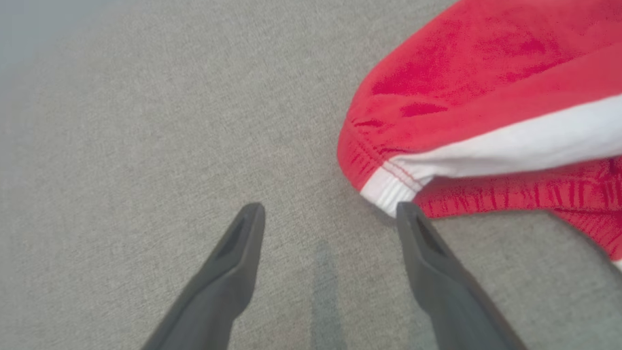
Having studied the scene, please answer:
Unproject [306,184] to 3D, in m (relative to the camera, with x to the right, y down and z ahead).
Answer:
(-0.002, 0.005, 0.178)

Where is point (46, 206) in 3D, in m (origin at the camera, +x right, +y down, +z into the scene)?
(-0.175, 0.021, 0.229)

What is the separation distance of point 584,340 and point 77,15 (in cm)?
44.3

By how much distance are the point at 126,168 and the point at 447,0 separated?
0.224 metres

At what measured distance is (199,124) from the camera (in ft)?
0.703

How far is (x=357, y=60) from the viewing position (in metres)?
0.199

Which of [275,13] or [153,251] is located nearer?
[153,251]

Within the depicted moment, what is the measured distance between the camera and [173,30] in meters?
0.261

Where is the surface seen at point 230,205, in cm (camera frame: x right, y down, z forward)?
(-4.4, 1.7, 18.6)

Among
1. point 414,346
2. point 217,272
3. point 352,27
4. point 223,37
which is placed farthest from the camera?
point 223,37

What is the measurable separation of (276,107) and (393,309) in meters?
0.130

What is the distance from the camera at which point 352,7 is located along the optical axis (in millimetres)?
217

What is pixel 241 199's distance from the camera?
0.186 m

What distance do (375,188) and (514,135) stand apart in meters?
0.051

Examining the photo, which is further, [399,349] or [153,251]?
[153,251]

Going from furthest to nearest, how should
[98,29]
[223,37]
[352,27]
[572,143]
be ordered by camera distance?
[98,29] > [223,37] > [352,27] > [572,143]

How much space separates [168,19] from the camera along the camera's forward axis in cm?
26.9

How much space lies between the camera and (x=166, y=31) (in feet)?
0.863

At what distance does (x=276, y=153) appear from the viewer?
0.190 metres

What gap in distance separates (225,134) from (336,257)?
100 mm

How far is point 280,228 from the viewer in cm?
17.4

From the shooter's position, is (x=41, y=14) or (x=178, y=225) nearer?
(x=178, y=225)

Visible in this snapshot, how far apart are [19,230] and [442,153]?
272 mm
